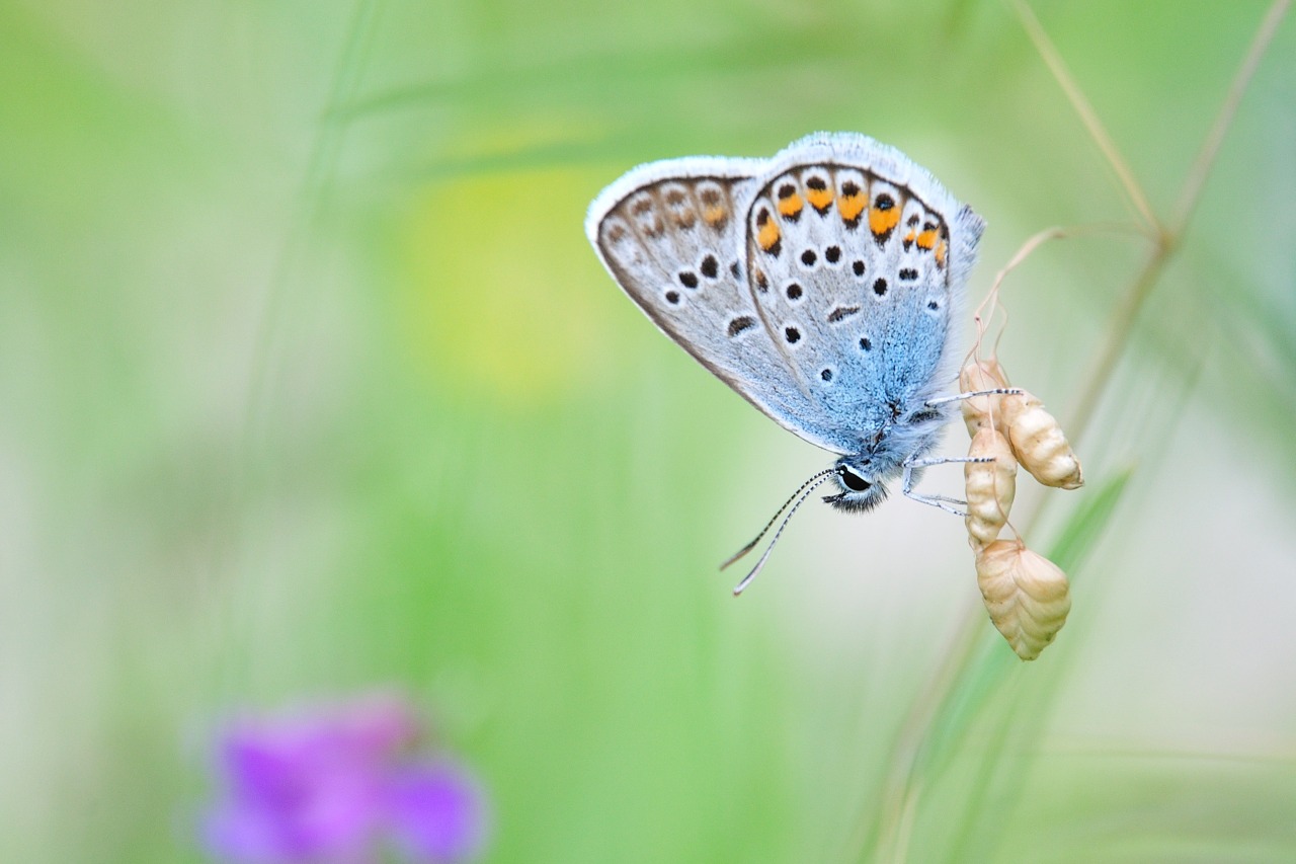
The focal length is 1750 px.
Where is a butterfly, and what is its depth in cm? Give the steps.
Pixel: (808, 296)
Opposite edges: (664, 160), (956, 509)
Size in the image = sqrt((956 - 664)^2 + (509 - 160)^2) = 455 px
True size: about 1.8 cm
Distance = focal length * true size / size in the image = 1750 * 1.8 / 455 = 6.9 cm
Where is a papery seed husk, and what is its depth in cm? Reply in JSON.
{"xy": [989, 485], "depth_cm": 5.5}
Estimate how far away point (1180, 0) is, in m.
0.09
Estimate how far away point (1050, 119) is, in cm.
7.7
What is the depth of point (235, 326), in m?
0.10
